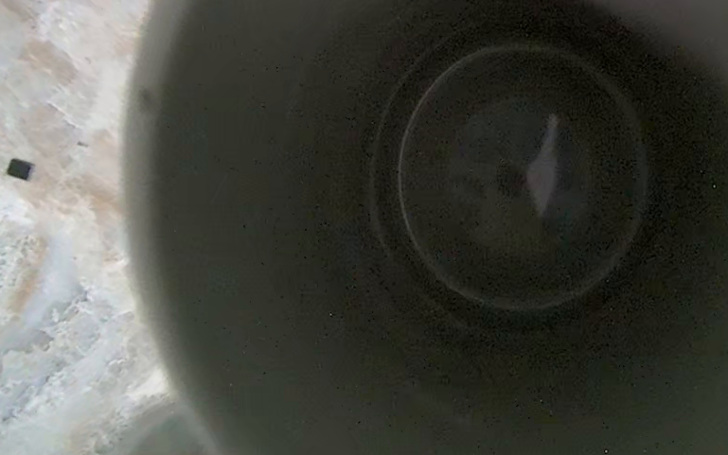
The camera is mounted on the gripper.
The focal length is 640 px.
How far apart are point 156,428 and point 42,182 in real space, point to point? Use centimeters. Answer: 6.8
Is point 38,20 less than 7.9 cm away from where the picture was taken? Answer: No
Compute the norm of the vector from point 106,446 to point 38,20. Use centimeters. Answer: 10.7
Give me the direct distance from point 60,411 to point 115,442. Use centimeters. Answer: 1.6
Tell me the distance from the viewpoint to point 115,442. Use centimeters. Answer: 19.4
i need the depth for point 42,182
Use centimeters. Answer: 19.6
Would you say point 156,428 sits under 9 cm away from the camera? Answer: No
